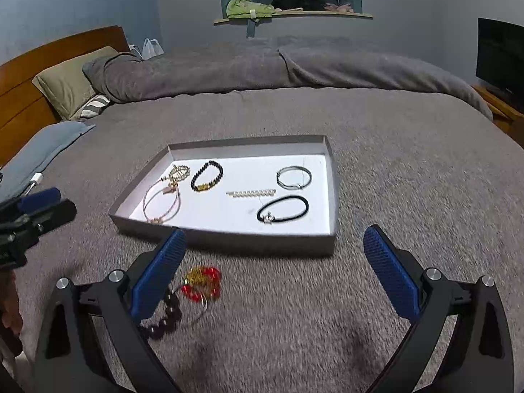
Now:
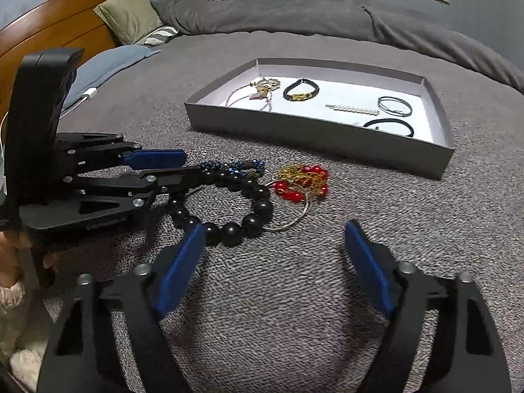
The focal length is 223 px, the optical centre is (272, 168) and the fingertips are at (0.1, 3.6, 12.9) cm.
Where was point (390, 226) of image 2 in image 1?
[271, 316]
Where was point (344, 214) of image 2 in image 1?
[233, 309]
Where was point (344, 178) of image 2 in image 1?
[235, 275]
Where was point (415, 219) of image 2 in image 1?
[296, 305]
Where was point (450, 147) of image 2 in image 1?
[332, 232]
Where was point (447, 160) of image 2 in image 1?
[332, 242]
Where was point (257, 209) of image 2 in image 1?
[169, 312]
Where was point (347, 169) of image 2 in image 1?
[238, 264]
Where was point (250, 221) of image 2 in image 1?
[164, 324]
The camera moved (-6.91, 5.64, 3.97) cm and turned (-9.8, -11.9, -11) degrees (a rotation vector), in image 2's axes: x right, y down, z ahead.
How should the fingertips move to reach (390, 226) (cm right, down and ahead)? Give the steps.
In image 1: (271, 316)
Lens distortion: too large to triangulate
Depth ≈ 13.4 cm
Right of the camera ≈ 8.1 cm
Down from the camera ≈ 4.0 cm
Offset = (right, down, depth) − fingertips = (8.1, 4.0, 13.4) − (0.1, 3.6, 12.9) = (8.0, 0.4, 0.5) cm
Between the fingers? no
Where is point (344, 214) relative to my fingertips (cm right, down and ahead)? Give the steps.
In image 1: (233, 309)
Lens distortion: too large to triangulate
Depth ≈ 14.9 cm
Right of the camera ≈ 5.1 cm
Down from the camera ≈ 3.3 cm
Offset = (right, down, depth) − fingertips = (5.1, 3.3, 14.9) − (0.1, 3.6, 12.9) = (5.0, -0.3, 2.0) cm
Between the fingers? no
